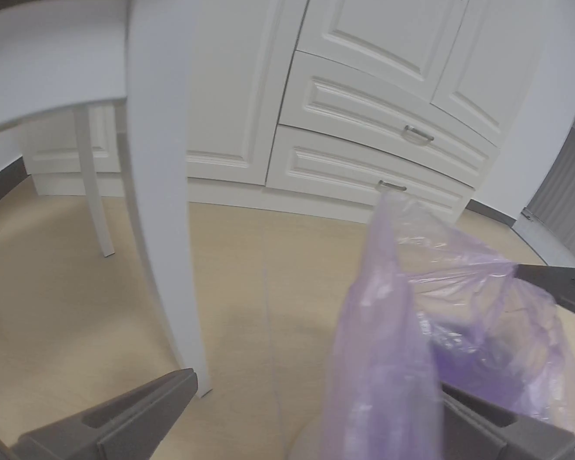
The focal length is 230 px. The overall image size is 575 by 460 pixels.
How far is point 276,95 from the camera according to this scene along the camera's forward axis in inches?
20.14

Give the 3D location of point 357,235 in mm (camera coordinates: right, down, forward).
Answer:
(229, 13, 718)

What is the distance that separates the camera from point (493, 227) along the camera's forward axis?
4.526 feet

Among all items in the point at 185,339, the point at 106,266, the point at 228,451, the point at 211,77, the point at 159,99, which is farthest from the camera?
the point at 211,77

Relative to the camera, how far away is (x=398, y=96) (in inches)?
20.64

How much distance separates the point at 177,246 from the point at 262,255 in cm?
42.8

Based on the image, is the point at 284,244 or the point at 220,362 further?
the point at 284,244

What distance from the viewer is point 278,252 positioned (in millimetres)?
560

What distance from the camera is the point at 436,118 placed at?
0.56 m

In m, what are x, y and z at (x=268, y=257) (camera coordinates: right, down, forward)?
(-0.047, 0.065, 0.537)

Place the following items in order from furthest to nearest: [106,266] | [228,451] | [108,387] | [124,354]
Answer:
1. [106,266]
2. [124,354]
3. [108,387]
4. [228,451]

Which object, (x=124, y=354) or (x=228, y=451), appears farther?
(x=124, y=354)

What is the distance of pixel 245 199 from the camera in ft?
2.25

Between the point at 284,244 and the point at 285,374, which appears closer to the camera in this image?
the point at 285,374

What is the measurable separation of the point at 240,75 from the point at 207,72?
0.251 feet

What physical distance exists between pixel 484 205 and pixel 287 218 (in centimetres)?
177.8

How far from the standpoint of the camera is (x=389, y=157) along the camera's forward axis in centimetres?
63.1

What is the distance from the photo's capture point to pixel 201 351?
188mm

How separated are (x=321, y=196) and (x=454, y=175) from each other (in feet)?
1.60

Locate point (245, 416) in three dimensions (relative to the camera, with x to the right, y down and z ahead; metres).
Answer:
(-0.062, 0.257, 0.247)

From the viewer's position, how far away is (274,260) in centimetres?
53.3

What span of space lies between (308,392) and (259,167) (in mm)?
546

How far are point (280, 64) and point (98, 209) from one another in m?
0.49
